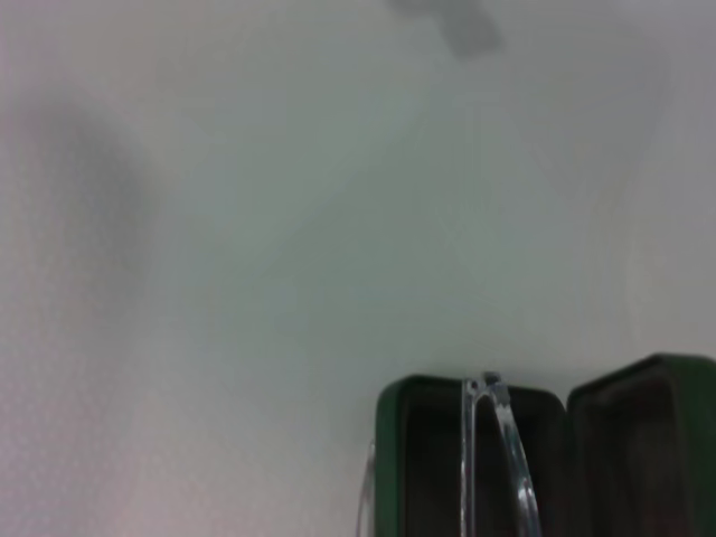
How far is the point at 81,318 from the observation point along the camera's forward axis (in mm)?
235

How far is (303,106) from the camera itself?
284 mm

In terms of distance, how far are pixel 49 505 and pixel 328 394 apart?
9.5cm

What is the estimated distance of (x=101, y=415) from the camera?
0.23 meters

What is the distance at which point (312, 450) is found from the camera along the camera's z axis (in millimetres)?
237

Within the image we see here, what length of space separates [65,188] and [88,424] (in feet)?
0.28

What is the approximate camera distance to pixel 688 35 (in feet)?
1.15

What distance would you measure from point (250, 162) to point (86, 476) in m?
0.13

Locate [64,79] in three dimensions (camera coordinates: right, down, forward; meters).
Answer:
(-0.116, -0.074, 0.264)

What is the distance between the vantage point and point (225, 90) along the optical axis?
27.8 centimetres

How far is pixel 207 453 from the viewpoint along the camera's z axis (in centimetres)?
22.9

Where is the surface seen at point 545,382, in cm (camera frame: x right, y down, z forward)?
(7.0, 4.4, 26.5)

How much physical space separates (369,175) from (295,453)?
11.5 centimetres

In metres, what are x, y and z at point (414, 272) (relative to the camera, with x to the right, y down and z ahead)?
(0.020, 0.001, 0.270)

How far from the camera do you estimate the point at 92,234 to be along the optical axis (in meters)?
0.25

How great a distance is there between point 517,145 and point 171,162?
5.84 inches

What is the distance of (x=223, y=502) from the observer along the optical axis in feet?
0.74

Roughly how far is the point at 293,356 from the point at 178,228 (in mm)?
64

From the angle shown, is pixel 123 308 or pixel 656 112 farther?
pixel 656 112

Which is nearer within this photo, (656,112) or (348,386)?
(348,386)

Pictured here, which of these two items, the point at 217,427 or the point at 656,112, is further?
the point at 656,112
